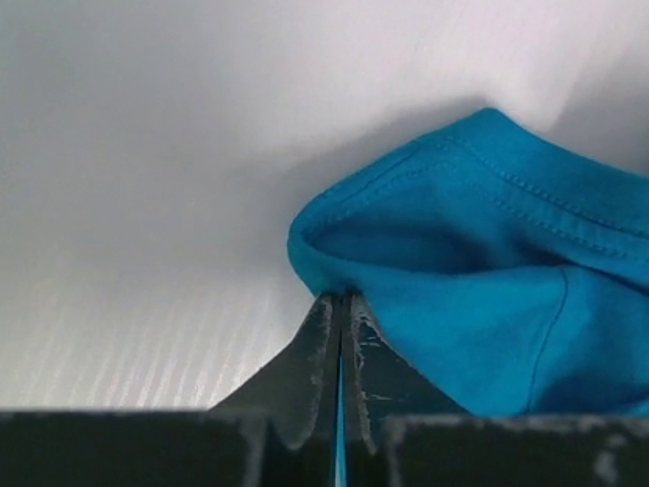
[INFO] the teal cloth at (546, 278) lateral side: Right.
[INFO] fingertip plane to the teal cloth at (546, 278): 1 centimetre.
